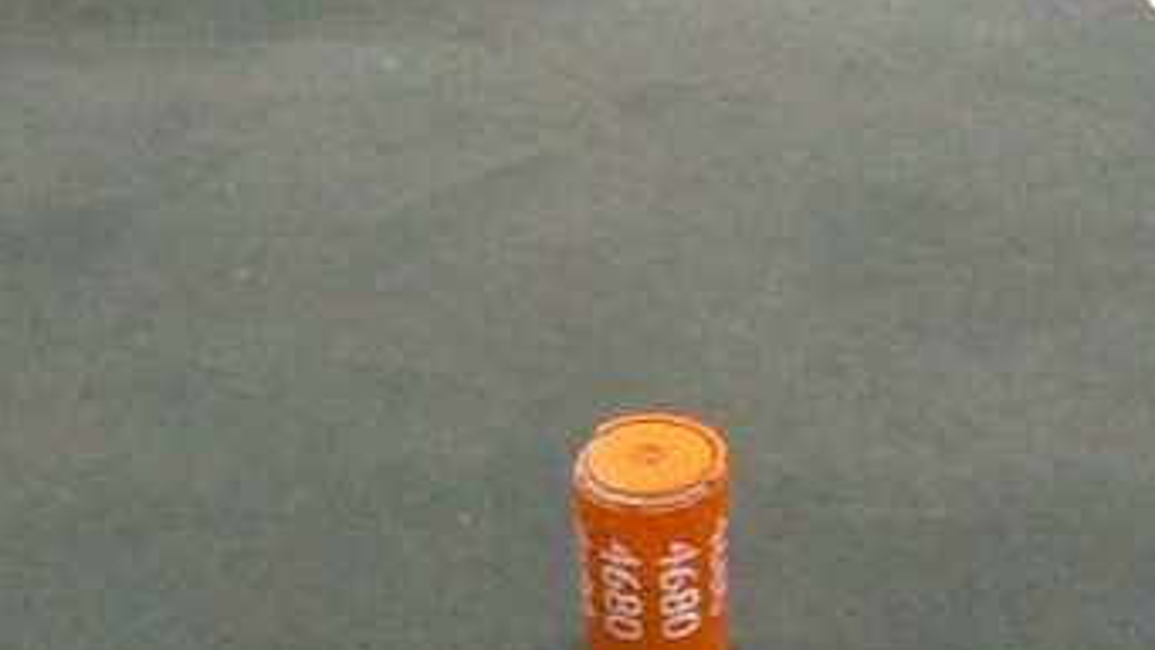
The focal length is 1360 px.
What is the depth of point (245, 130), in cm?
91.7
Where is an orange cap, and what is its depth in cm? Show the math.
Pixel: (655, 567)
Endpoints: (580, 563), (729, 563)
Size in pixels = 729 - 580 = 149 px
Physical size ≈ 4.4 cm
Depth = focal length * physical size / size in pixels = 1360 * 4.4 / 149 = 40.2 cm
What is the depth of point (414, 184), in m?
0.823
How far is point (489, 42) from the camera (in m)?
1.122
